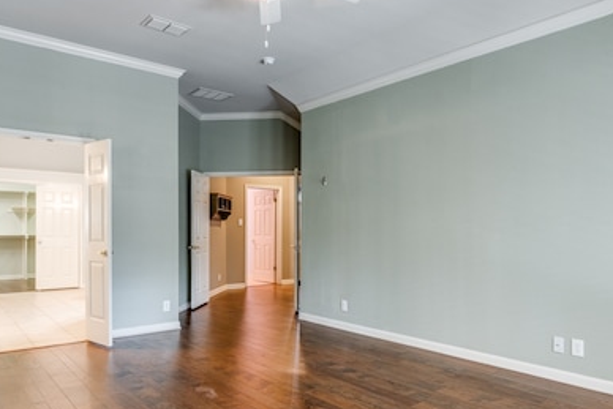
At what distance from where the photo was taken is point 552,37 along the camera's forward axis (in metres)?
3.95

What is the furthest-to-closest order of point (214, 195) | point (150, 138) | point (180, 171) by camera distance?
point (214, 195) → point (180, 171) → point (150, 138)

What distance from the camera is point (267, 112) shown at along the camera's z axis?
7249mm

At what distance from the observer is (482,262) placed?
13.9ft

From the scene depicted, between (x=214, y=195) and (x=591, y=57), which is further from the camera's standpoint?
(x=214, y=195)

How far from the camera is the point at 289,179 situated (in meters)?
10.7

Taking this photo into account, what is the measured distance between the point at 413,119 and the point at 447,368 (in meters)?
2.61

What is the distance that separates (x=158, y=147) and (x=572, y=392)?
15.9ft

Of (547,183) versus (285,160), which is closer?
(547,183)

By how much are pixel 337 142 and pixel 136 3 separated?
2783 mm

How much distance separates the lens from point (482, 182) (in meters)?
4.33

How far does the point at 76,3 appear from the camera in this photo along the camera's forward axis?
3.99 m

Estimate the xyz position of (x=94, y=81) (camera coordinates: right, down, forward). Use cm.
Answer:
(-234, -133, 498)

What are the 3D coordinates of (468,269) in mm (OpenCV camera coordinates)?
(1562, 645, 4327)

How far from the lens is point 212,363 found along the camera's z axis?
3.98 m

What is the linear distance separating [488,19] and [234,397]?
3.78 meters

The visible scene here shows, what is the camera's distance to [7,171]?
8169 millimetres

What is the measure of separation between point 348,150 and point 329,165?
0.37 metres

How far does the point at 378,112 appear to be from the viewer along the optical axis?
5359mm

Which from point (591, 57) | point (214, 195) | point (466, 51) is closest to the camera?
point (591, 57)

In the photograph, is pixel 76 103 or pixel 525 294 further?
pixel 76 103

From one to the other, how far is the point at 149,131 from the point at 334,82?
7.54 ft

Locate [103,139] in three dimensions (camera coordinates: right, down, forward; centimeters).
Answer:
(-224, -69, 493)
